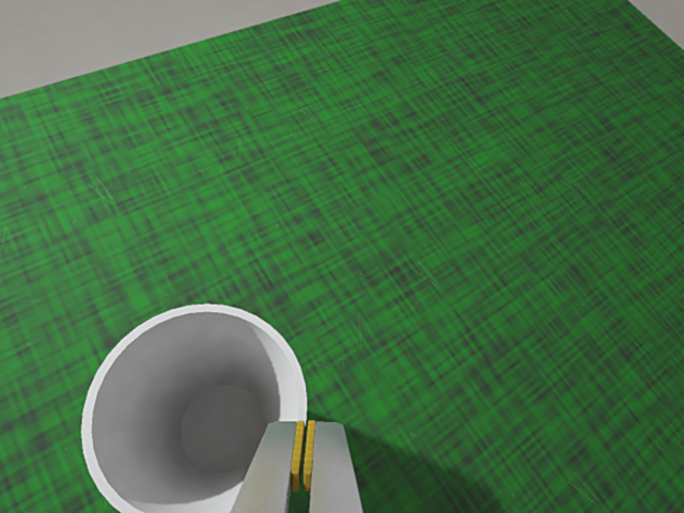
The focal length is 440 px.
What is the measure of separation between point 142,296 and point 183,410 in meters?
0.080

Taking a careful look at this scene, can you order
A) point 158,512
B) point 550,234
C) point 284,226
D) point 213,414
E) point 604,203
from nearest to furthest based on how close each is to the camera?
point 158,512, point 213,414, point 284,226, point 550,234, point 604,203

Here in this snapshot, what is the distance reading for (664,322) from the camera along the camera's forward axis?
0.341 metres

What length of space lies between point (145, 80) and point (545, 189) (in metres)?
0.343

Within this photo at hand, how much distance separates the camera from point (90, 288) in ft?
0.923

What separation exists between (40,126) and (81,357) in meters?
0.179

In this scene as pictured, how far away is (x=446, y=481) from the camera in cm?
26.8

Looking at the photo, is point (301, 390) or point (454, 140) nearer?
point (301, 390)

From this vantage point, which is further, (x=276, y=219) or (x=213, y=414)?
(x=276, y=219)

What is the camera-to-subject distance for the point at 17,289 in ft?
0.898

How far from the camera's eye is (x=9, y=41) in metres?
1.509

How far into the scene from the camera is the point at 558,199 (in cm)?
37.5

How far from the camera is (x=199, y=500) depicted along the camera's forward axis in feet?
0.569

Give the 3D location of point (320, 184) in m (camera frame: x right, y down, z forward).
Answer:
(-0.017, -0.056, 0.342)

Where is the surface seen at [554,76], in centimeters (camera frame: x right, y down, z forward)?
(21.1, -18.0, 44.1)

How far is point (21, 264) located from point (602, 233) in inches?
16.90

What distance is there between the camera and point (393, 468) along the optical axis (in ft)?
0.874

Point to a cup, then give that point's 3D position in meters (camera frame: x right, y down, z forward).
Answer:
(187, 408), at (-0.090, 0.089, 0.258)
